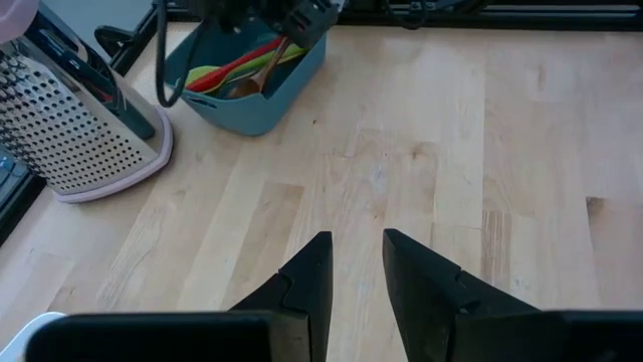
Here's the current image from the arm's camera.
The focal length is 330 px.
How far is the point at (x=527, y=91) beyond the point at (x=532, y=196) as seen from the camera?
The point at (x=527, y=91) sits 6.5 cm further back.
For this image, is the camera closer to the point at (x=327, y=270) or not, when compared with the point at (x=460, y=262)?
yep
What depth does the camera see the point at (x=583, y=58) at?
Looks like 40.2 cm.
What is the distance between the camera and the point at (x=536, y=237)?
30.4 cm.
What is the distance between the camera and the point at (x=62, y=147)?
The depth is 32.9 cm.
